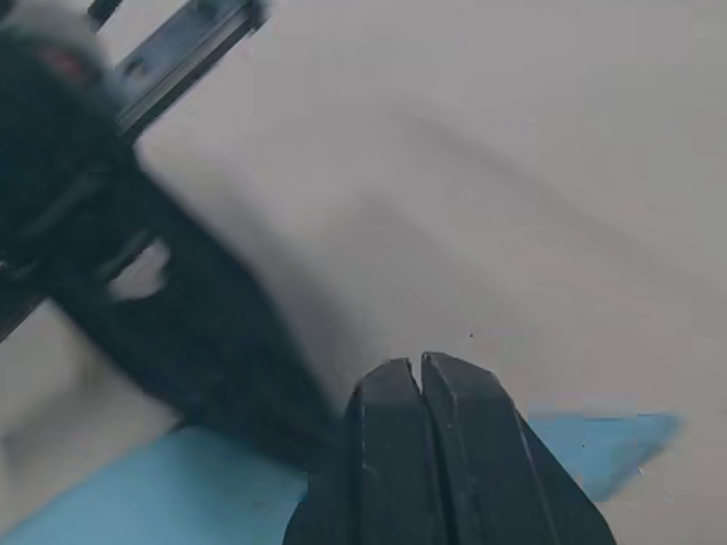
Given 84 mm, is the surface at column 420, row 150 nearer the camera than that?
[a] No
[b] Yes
[a]
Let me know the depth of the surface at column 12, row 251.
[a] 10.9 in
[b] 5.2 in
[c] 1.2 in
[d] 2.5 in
[b]
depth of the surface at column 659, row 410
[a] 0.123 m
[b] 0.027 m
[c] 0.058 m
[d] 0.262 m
[a]
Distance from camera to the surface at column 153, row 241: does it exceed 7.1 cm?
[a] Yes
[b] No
[a]
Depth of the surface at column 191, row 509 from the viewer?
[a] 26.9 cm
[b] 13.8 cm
[b]
